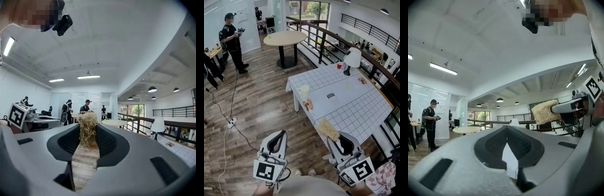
Checking: how far is point x=82, y=47 from my camera right now (meters)? No need to be exact.
2.0 meters.
i need the depth for point x=38, y=78
Use meters. No need to be exact.
2.7 meters.
Okay, point x=138, y=94 versus point x=75, y=45: which one's closer to the camera?
Point x=75, y=45.
How far from the camera would you say point x=123, y=123 is (meters)? No need to be exact.
1.9 meters.
Find the depth of point x=37, y=95. Use meters. No need to be exact.
2.9 meters.
How far back from the lens is point x=59, y=99 (meters)? No need to be exact.
4.0 meters.
need distance point x=75, y=45 to point x=37, y=95
Use meters. No need to be exact.
4.3 meters.
